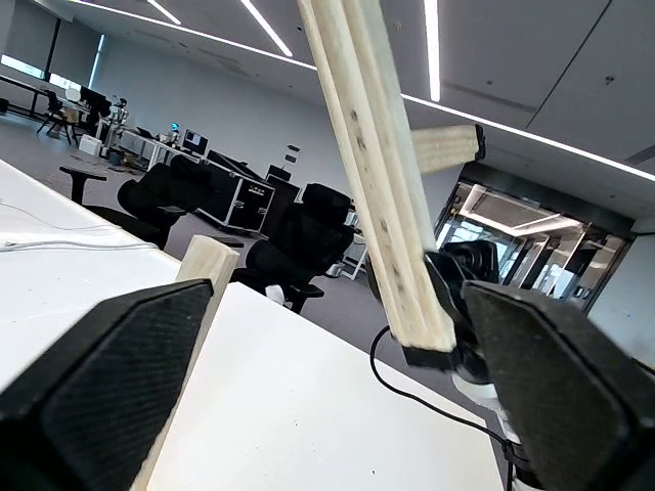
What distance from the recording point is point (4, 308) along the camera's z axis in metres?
0.417

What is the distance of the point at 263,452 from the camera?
0.370 metres

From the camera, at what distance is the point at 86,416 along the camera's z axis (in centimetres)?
4.9

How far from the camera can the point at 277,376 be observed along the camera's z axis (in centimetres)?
51.4

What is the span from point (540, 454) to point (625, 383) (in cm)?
2.5

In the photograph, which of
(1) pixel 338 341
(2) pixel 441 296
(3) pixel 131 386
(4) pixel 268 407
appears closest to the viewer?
(3) pixel 131 386

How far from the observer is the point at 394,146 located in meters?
0.207

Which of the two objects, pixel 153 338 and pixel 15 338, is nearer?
pixel 153 338

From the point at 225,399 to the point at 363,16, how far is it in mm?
440

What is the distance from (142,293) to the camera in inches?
2.76

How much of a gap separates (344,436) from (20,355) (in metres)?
0.416

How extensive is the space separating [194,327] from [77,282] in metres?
0.620

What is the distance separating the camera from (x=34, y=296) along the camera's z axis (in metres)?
0.465

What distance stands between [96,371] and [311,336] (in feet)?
2.184

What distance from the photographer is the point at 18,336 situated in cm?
38.3

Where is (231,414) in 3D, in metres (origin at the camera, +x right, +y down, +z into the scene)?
(-0.133, 0.192, 0.403)

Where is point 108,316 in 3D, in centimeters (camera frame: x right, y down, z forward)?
(-4.4, 1.0, 6.0)

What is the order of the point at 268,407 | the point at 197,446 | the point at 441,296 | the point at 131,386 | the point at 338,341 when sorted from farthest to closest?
the point at 338,341 → the point at 268,407 → the point at 197,446 → the point at 441,296 → the point at 131,386

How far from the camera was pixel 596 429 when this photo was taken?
4.9cm

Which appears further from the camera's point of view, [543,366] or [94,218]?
[94,218]

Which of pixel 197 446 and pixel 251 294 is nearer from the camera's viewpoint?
pixel 197 446

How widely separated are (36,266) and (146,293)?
0.671 m

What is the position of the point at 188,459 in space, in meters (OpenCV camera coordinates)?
(-0.152, 0.201, 0.324)
